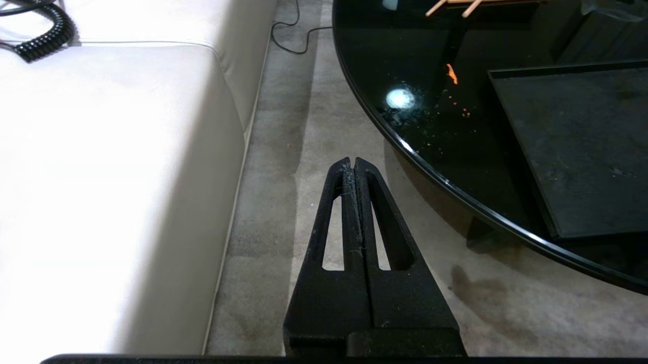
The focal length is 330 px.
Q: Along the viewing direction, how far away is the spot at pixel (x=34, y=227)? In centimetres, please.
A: I'd say 39.9 cm.
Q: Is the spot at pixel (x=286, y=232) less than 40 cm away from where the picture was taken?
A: nope
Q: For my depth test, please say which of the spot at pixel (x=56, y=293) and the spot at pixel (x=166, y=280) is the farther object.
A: Farther: the spot at pixel (x=166, y=280)
